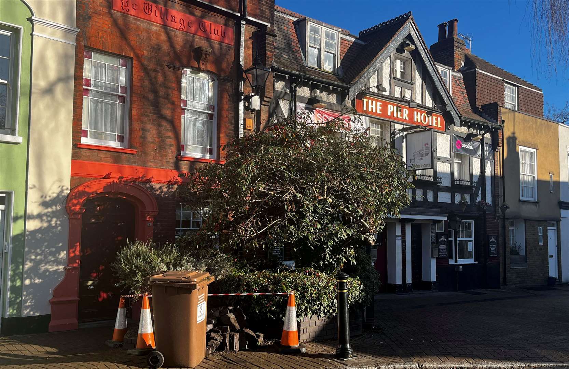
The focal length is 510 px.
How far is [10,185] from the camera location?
8859mm

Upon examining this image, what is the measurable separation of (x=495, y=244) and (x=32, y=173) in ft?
54.4

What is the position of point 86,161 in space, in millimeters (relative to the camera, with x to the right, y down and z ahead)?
(-3799, -442, 9758)

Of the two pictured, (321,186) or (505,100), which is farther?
(505,100)

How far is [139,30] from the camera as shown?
1070cm

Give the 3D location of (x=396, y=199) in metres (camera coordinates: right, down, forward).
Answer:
(2.14, 0.29, 9.77)

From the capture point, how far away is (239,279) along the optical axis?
27.8ft

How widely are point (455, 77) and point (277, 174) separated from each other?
14.3 metres

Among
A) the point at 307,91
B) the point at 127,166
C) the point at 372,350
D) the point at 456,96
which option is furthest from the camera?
the point at 456,96

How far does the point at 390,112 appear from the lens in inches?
656

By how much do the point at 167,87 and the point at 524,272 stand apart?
16.7m

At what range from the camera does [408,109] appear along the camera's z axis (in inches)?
680

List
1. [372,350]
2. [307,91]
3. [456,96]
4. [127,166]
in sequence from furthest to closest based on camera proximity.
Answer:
[456,96], [307,91], [127,166], [372,350]

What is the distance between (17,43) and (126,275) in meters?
4.69

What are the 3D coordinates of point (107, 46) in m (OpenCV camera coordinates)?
(-3.54, -2.75, 10.19)

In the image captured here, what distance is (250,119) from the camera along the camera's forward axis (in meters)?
12.4

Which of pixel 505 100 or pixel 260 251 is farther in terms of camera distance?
pixel 505 100

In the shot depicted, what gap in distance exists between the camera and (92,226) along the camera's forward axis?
32.9 feet

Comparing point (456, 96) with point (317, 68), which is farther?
point (456, 96)

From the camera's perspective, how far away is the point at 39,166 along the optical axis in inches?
360

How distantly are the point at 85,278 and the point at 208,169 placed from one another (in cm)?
320

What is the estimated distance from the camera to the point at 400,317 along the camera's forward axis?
453 inches

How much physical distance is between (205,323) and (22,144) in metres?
4.83
